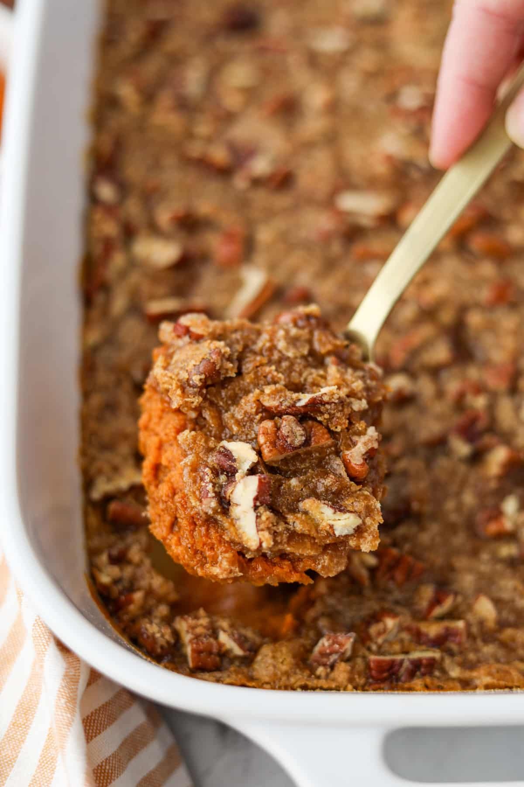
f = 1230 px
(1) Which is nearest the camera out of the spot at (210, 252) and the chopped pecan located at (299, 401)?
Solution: chopped pecan located at (299, 401)
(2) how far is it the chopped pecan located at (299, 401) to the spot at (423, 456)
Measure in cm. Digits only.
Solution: 6.4
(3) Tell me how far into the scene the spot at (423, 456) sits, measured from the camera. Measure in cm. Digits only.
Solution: 34.6
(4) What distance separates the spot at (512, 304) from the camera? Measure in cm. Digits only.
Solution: 36.7
